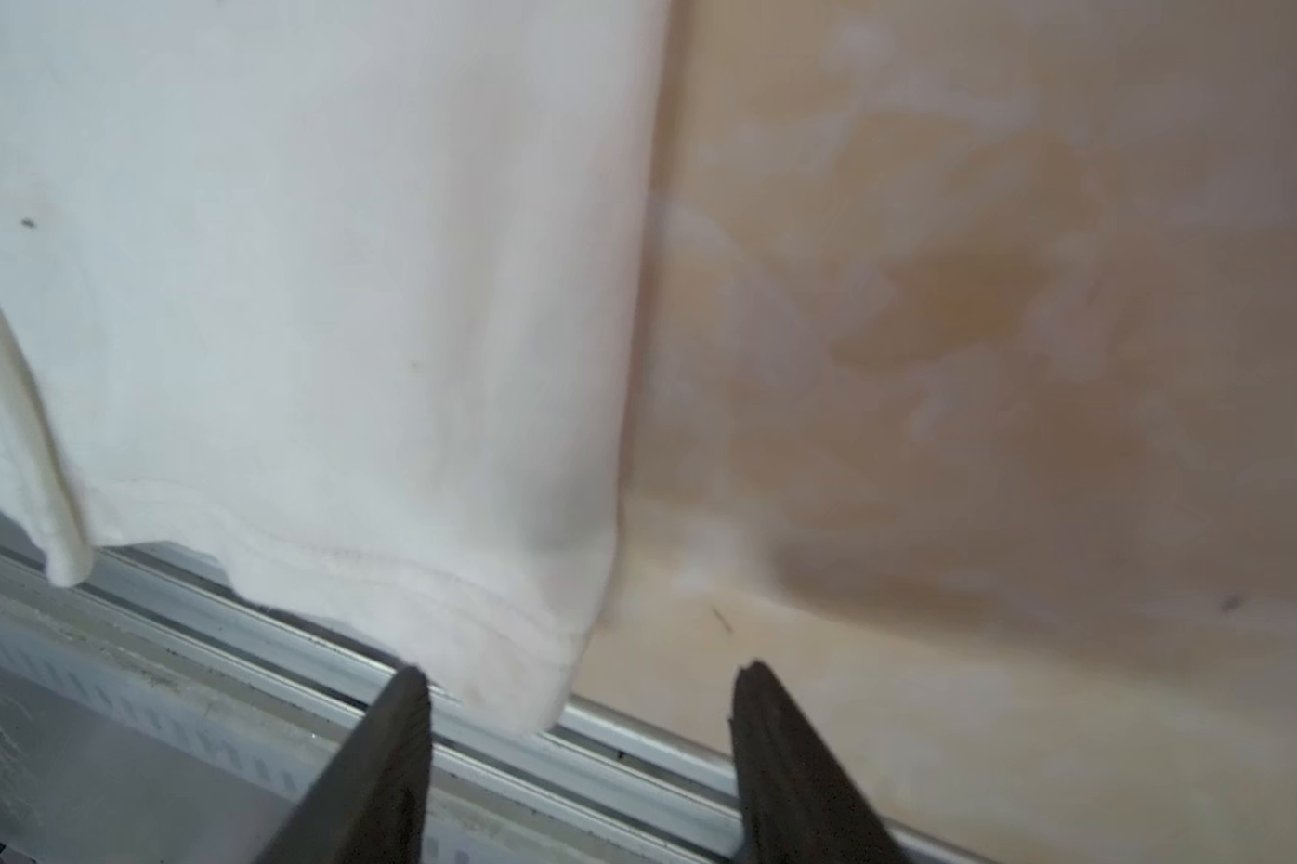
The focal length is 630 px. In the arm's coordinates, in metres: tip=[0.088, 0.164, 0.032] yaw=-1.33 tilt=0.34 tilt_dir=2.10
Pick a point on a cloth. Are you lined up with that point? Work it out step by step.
Cloth: at (176, 94)
Going straight down, the gripper lands at: (606, 582)
Offset right in the image ≈ -0.061 m
Offset up in the image ≈ 0.075 m
Image right, in the arm's axes = (cos(yaw), sin(yaw)) = (cos(-1.33), sin(-1.33)) = (0.238, -0.971)
Image up, in the arm's axes = (-sin(yaw), cos(yaw)) = (0.971, 0.238)
Move = offset right × image right + offset up × image up = -0.061 × (0.238, -0.971) + 0.075 × (0.971, 0.238) = (0.058, 0.077) m
New position = tip + move = (0.088, 0.164) + (0.058, 0.077) = (0.146, 0.241) m
Distance to move = √(0.058² + 0.077²) = 0.096 m
Lined up (within 0.02 m)? 0.096 ≥ 0.02, so no
